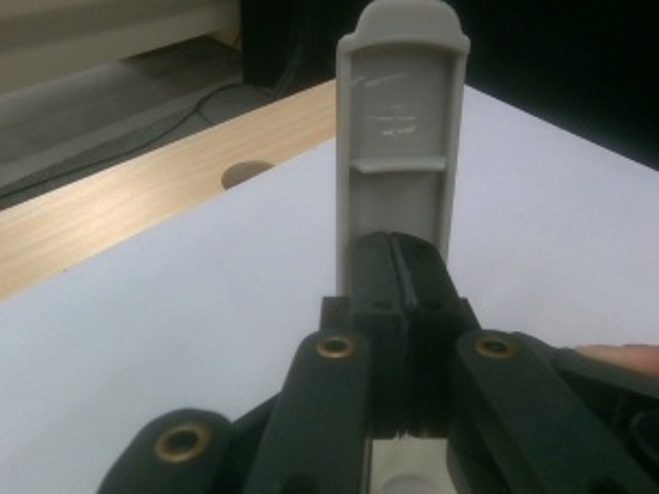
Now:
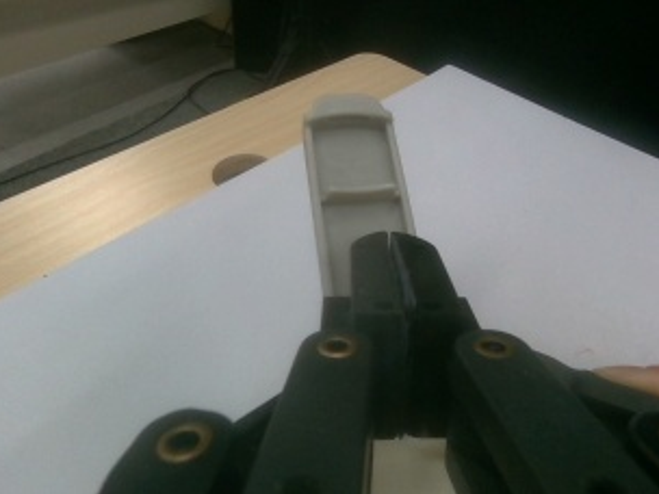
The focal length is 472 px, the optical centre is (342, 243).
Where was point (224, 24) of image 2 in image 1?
[233, 40]
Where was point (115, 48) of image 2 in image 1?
[126, 63]
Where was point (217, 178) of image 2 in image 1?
[226, 183]
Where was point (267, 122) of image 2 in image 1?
[275, 131]
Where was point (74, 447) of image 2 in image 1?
[92, 426]
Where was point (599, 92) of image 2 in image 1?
[597, 106]
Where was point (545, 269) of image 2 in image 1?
[539, 270]
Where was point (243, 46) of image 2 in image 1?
[251, 61]
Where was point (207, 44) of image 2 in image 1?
[215, 59]
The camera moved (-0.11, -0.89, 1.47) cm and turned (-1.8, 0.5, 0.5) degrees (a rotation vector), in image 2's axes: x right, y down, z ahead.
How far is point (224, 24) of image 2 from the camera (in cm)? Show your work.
Same point in image 1: (233, 40)
Lens distortion: small
With the camera's turn undone = (233, 40) rotated by (1.8, -0.5, -0.5) degrees = (225, 23)
Parallax in x = 225 - 224 = 1 px, too small to triangulate
Estimated depth ≈ 186.9 cm
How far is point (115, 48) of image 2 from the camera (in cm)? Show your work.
Same point in image 1: (126, 63)
Lens distortion: small
With the camera's turn undone = (126, 63) rotated by (1.8, -0.5, -0.5) degrees = (117, 47)
Parallax in x = 117 - 115 = 2 px, too small to triangulate
Estimated depth ≈ 179.4 cm
